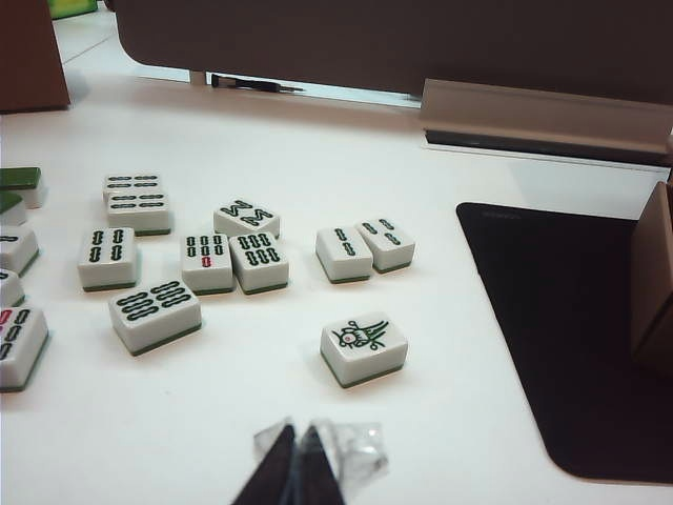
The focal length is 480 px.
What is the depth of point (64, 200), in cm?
40.8
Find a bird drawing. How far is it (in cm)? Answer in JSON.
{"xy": [350, 338], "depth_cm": 27.7}
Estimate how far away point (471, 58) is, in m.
0.670
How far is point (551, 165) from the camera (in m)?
0.595
